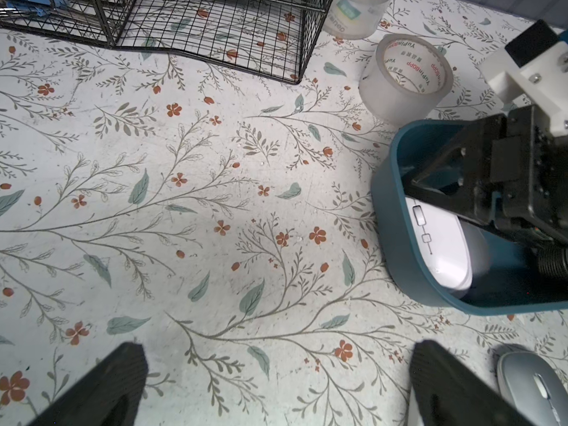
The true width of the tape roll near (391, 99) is 3 inches.
